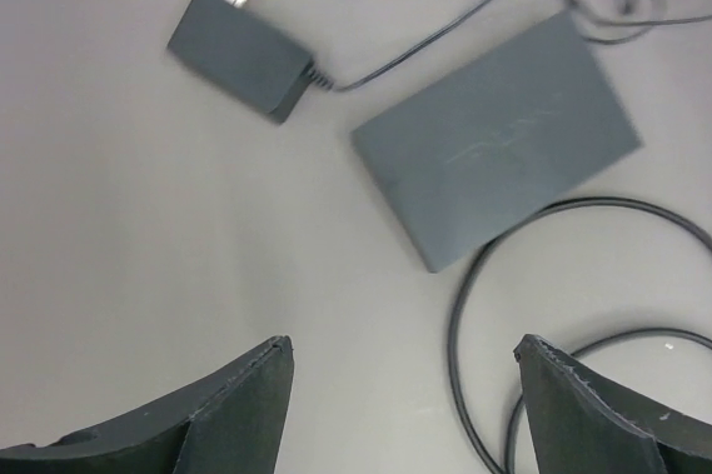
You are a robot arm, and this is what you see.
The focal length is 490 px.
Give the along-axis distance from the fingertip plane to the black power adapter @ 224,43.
Close to 7.9 inches.
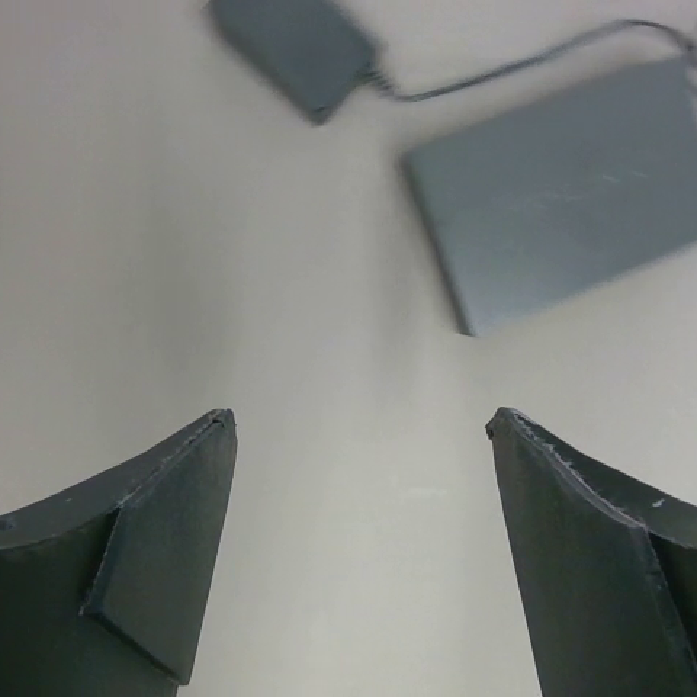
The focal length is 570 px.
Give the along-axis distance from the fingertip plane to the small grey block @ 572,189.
Close to 6.8 inches.
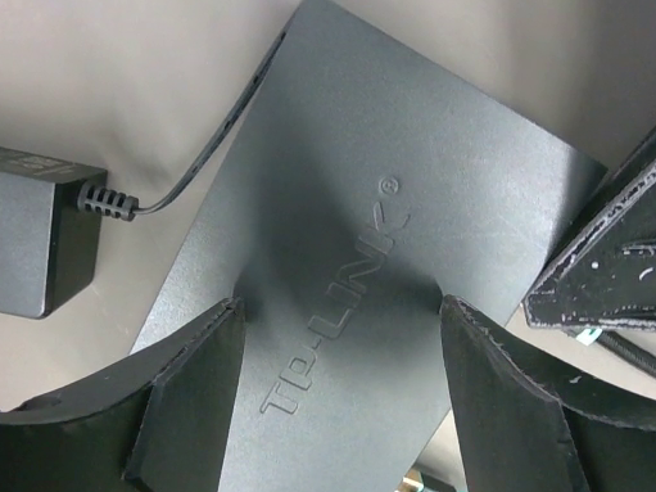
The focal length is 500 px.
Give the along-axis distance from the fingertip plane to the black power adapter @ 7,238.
Close to 0.4 inches.
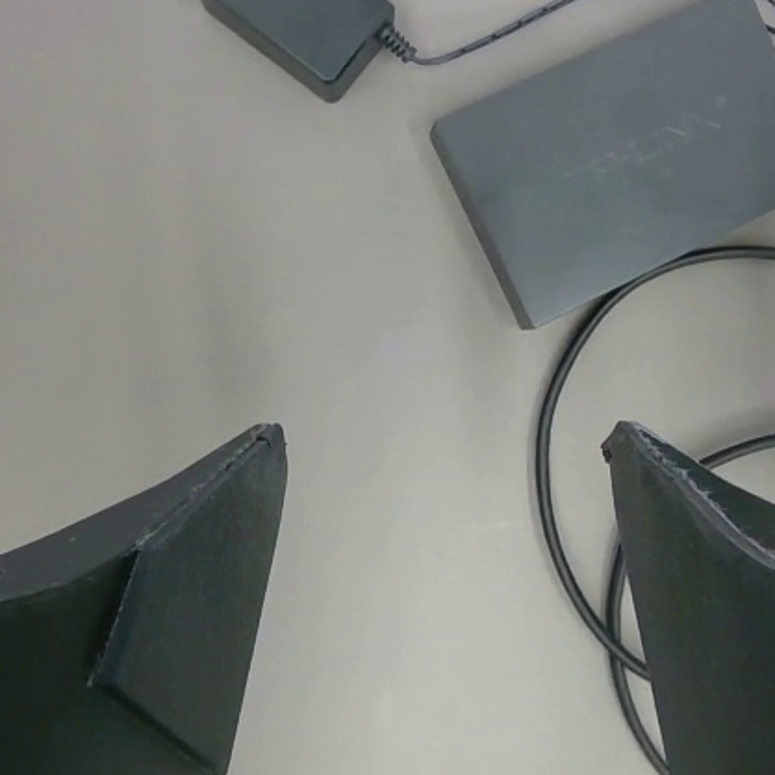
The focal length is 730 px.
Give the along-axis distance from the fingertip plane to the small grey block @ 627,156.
Close to 7.6 inches.
